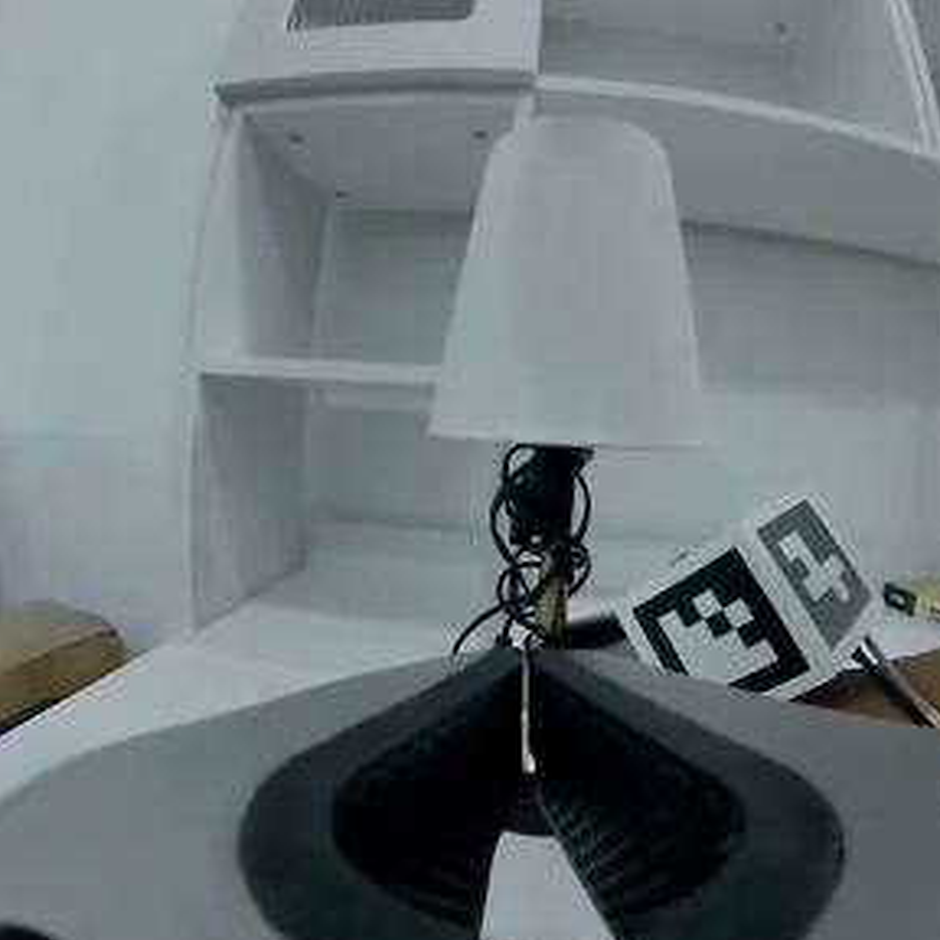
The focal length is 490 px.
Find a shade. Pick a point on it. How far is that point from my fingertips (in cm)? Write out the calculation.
Where the fingertips would meet: pixel (552, 636), depth ≈ 11.0 cm
Shade: pixel (572, 347), depth ≈ 21.2 cm
Forward = object depth - fingertip depth = 21.2 - 11.0 = 10.2 cm
Right of the fingertips ≈ 1.6 cm
Down from the fingertips ≈ -8.1 cm
Total distance = √(forward² + right² + down²) = √(10.2² + 1.6² + (-8.1)²) = 13.1 cm
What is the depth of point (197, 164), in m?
0.653
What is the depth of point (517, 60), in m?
0.356
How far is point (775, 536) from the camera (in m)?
0.173
